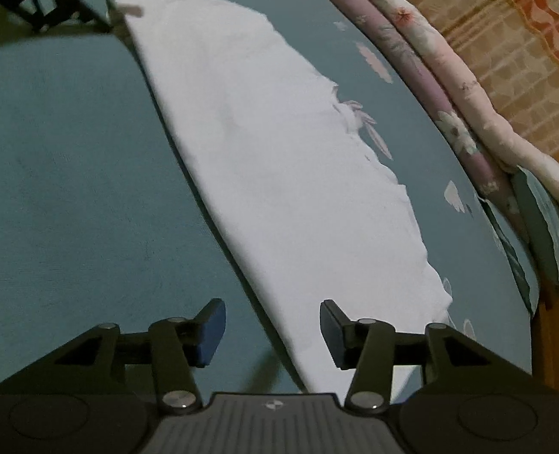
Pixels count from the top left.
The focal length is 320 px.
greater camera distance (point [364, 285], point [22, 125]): point [364, 285]
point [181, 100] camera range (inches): 9.1
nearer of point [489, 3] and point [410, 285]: point [410, 285]
